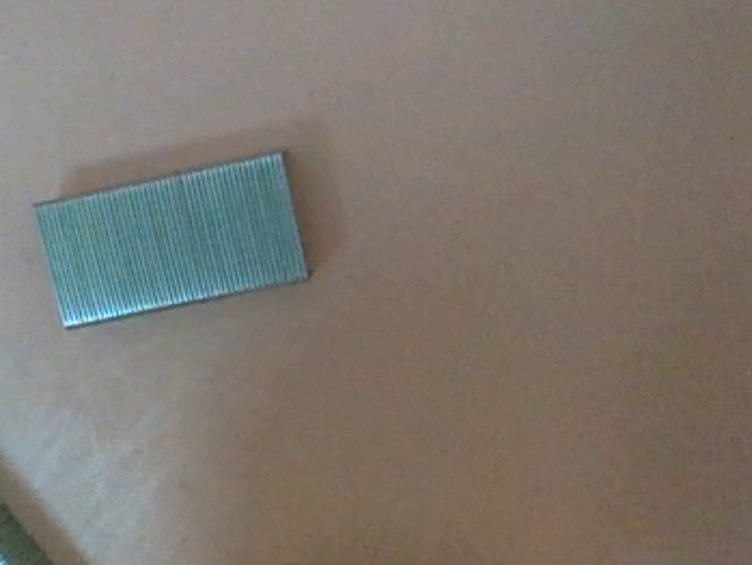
Tell me the width of the thin metallic staple strip at (210, 233) in the real world.
Answer: My estimate is 0.012 m.
Need depth of the thin metallic staple strip at (210, 233) from the camera.
Answer: Depth: 0.083 m.
How long is the thin metallic staple strip at (210, 233) in reality?
Answer: Roughly 0.025 m at its longest.
